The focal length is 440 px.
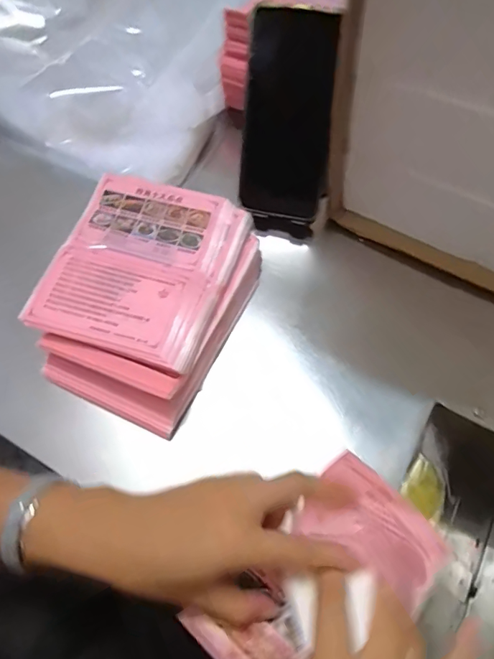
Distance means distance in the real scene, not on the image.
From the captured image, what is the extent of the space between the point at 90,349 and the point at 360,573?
243mm

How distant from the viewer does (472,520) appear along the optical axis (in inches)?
18.20

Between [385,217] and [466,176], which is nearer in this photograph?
[466,176]

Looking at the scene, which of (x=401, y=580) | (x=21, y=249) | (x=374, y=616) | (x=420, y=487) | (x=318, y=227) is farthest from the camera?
(x=21, y=249)

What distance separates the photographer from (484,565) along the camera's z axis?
1.417 ft

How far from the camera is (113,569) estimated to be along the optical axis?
0.799 ft

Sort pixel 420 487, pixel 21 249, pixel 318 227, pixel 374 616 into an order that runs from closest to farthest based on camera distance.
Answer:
1. pixel 374 616
2. pixel 420 487
3. pixel 318 227
4. pixel 21 249

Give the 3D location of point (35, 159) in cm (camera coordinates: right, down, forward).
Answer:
(-24.6, -19.9, 51.0)

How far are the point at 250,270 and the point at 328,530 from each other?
0.217 meters

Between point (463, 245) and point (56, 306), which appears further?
point (463, 245)

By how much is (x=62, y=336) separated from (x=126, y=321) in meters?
0.051

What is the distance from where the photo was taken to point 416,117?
33.1 centimetres

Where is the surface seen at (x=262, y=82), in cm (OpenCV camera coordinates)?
(1.3, -20.4, 36.3)

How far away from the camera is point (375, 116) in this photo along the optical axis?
33.2 centimetres

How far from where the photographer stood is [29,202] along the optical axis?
533 mm

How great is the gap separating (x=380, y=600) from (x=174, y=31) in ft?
2.213

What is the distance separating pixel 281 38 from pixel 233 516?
35.0cm

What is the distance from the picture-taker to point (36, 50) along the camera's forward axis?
1.722 ft

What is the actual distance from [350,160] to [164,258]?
7.04 inches

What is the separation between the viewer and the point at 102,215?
0.396 m

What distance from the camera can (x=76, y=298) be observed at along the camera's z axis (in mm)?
355

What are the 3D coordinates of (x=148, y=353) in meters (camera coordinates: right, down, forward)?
(-0.074, 0.018, 0.330)

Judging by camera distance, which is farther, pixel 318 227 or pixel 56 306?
pixel 318 227
